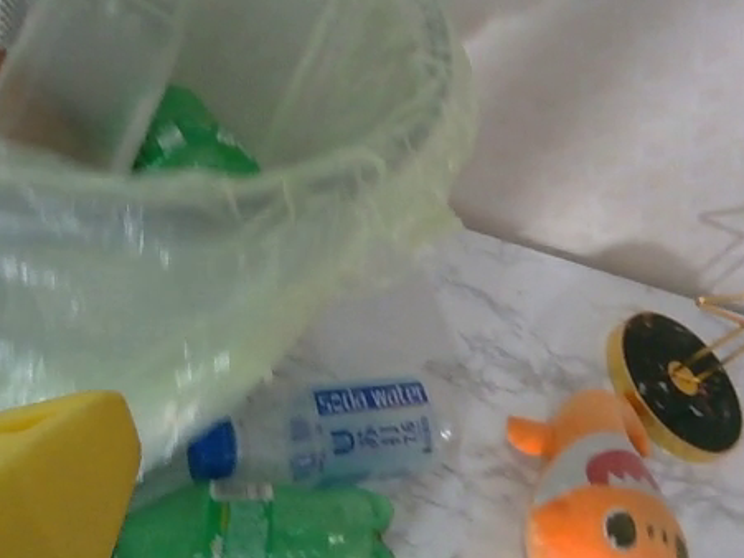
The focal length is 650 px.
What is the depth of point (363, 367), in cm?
48.1
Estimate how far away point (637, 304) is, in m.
0.711
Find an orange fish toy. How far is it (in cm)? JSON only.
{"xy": [604, 540], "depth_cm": 38.3}
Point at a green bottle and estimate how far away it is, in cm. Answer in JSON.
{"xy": [218, 545], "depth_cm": 30.6}
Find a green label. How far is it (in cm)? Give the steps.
Pixel: (241, 507)
Edges: (210, 546), (269, 553)
Apparent span = sqrt((269 - 210)**2 + (553 - 546)**2) = 59 px
Physical span ~ 2.8 cm
Distance = focal length * physical span / apparent span = 650 * 2.8 / 59 = 30.8 cm
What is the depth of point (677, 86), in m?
0.548
